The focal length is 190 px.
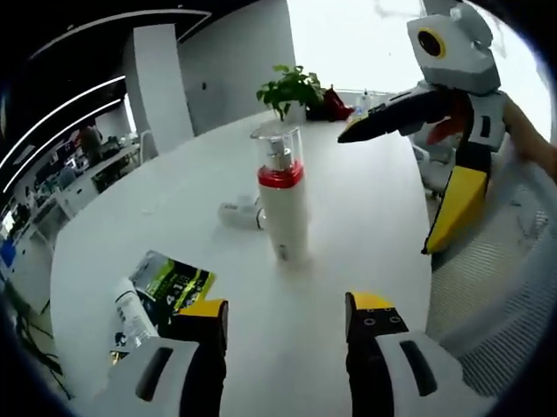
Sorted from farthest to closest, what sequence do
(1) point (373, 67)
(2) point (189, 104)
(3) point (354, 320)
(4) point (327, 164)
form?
1. (2) point (189, 104)
2. (1) point (373, 67)
3. (4) point (327, 164)
4. (3) point (354, 320)

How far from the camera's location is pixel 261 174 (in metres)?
0.175

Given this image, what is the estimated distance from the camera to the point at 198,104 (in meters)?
2.917

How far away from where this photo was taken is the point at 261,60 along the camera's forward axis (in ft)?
6.833

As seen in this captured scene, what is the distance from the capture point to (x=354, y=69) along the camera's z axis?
170.4 centimetres

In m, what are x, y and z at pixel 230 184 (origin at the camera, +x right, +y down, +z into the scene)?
(-0.116, -0.058, 0.448)

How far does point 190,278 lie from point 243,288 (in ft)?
0.266

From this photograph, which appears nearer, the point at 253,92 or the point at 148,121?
the point at 148,121

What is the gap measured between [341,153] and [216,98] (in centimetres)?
307.2

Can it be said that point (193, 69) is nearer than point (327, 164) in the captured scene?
No

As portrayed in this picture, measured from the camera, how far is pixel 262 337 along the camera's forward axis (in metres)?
0.167

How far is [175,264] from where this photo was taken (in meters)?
0.257

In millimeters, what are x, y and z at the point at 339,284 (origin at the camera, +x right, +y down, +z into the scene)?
(74, 92, 209)

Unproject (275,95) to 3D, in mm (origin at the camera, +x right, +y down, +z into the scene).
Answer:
(-19, -607, 887)

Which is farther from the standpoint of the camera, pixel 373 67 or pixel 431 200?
pixel 373 67

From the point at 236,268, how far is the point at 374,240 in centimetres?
20.4

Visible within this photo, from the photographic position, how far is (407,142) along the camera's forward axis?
1.980 feet

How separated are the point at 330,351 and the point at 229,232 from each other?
0.777 feet

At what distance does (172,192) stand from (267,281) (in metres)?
0.398

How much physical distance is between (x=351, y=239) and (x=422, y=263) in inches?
4.59

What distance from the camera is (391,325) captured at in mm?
62

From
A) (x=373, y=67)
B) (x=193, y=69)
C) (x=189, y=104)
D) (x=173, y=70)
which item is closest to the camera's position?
(x=373, y=67)

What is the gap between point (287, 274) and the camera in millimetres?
231
